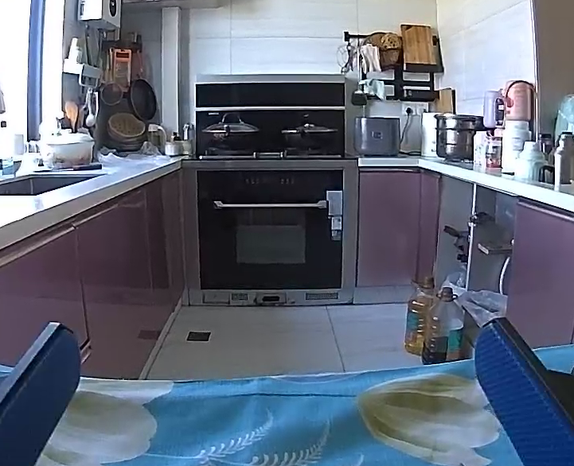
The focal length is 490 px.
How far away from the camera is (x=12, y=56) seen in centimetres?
193.9

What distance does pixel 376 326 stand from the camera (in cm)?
237.3

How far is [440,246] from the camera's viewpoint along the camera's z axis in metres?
2.294

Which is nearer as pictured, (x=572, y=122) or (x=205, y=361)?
(x=572, y=122)

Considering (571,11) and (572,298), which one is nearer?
(572,298)

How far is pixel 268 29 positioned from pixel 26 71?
1496 millimetres

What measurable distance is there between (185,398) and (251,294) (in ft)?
7.395

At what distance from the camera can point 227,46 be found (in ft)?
9.447

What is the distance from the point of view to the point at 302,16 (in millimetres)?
2853

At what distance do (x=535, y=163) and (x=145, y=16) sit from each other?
2.433 metres

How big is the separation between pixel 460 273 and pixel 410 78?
4.815 ft

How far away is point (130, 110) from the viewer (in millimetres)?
2792

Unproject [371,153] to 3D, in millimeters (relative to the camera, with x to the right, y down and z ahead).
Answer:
(460, -427, 2618)

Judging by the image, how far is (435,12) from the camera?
2.874m

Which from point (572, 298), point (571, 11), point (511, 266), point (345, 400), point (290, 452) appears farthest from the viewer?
point (571, 11)

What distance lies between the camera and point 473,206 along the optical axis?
6.159 feet

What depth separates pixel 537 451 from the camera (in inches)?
3.22

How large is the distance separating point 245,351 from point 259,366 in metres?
0.152

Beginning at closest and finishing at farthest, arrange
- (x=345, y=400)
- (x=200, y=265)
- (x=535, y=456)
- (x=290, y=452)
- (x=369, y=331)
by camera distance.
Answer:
(x=535, y=456) → (x=290, y=452) → (x=345, y=400) → (x=369, y=331) → (x=200, y=265)

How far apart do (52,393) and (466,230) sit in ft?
6.694

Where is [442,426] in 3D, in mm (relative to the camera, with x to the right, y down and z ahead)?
(130, 165, 375)

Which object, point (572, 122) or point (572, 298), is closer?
point (572, 298)

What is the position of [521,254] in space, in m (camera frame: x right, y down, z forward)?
(0.750, 0.083, 1.449)
